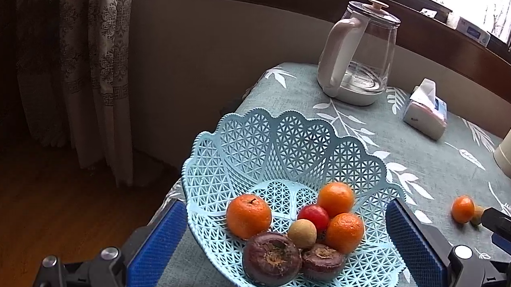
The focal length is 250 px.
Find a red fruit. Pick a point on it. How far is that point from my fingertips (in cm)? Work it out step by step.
Where the fingertips would meet: pixel (284, 196), depth ≈ 13.1 cm
Red fruit: pixel (314, 217), depth ≈ 21.7 cm
Forward = object depth − fingertip depth = 21.7 − 13.1 = 8.6 cm
Right of the fingertips ≈ 2.8 cm
Down from the fingertips ≈ 4.3 cm
Distance = √(forward² + right² + down²) = √(8.6² + 2.8² + 4.3²) = 10.0 cm
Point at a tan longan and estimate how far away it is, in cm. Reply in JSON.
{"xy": [302, 233], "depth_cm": 19.1}
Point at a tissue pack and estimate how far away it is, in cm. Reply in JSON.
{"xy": [426, 110], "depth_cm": 44.1}
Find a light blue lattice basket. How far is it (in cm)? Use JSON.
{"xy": [255, 142], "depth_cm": 27.0}
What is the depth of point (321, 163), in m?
0.292
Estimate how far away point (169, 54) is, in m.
0.760
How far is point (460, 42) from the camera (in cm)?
54.9
